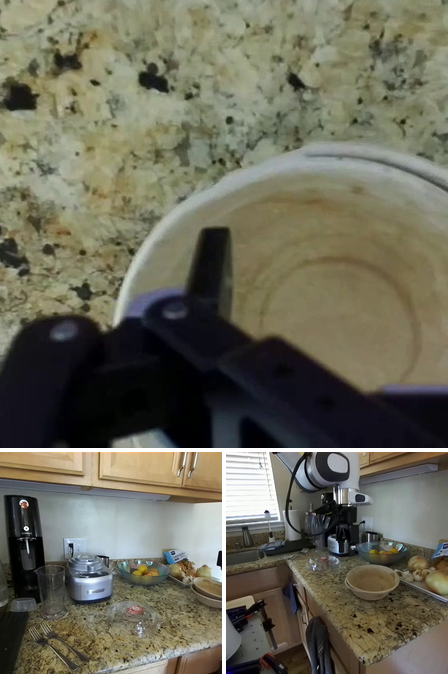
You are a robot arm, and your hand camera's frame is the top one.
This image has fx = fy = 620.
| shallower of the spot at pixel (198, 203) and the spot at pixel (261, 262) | the spot at pixel (198, 203) |
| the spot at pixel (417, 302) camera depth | 32.6 centimetres |
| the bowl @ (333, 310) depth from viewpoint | 34.2 centimetres |
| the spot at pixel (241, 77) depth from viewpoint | 33.4 centimetres |
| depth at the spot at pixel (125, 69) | 34.6 centimetres |
